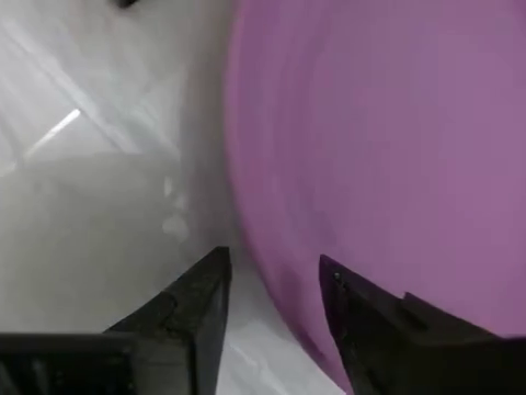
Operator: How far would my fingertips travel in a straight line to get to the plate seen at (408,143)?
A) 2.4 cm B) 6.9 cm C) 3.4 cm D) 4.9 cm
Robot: B) 6.9 cm
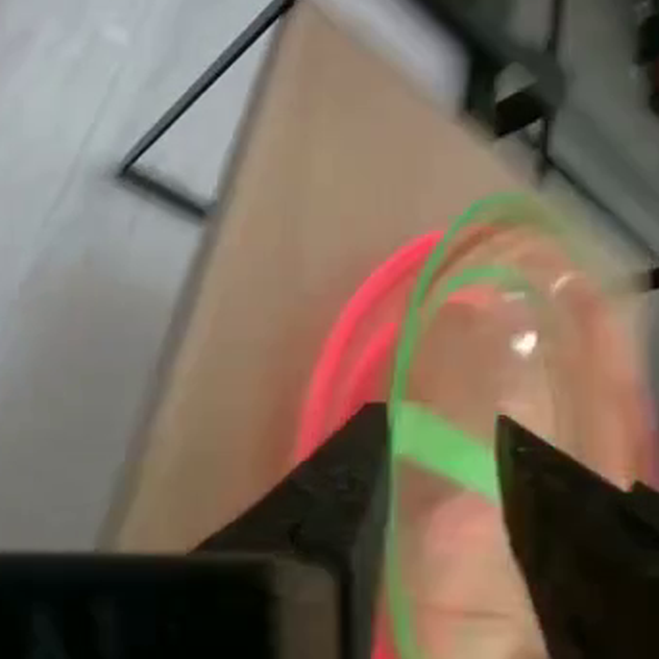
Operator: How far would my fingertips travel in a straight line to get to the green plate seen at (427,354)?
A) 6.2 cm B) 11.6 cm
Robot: A) 6.2 cm
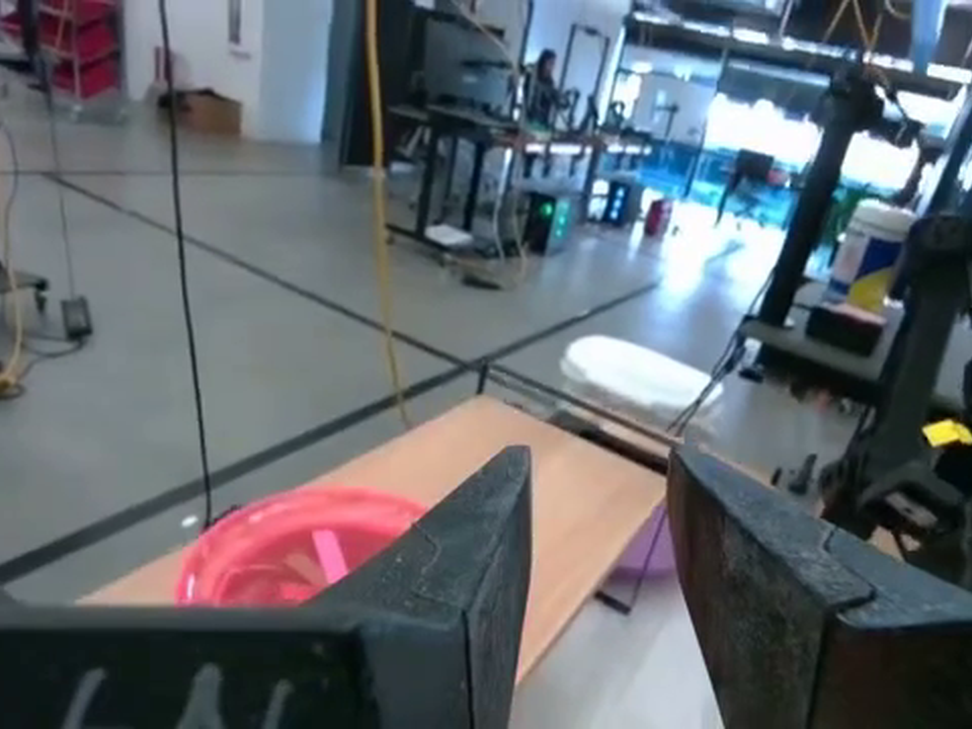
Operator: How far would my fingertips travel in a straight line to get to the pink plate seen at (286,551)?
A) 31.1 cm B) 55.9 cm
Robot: A) 31.1 cm
